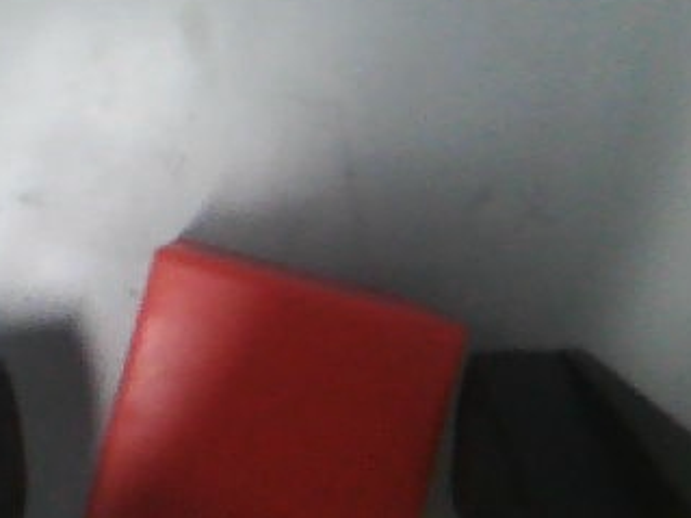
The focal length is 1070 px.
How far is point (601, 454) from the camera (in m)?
0.095
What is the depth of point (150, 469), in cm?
11.5
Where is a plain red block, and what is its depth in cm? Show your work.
Position in the image: (274, 425)
Endpoints: (117, 399), (428, 486)
Size in pixels = √((428 − 117)² + (486 − 399)²) = 323 px
Actual size ≈ 3.4 cm
Depth = focal length × actual size / size in pixels = 1070 × 3.4 / 323 = 11.3 cm
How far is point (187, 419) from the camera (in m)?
0.115
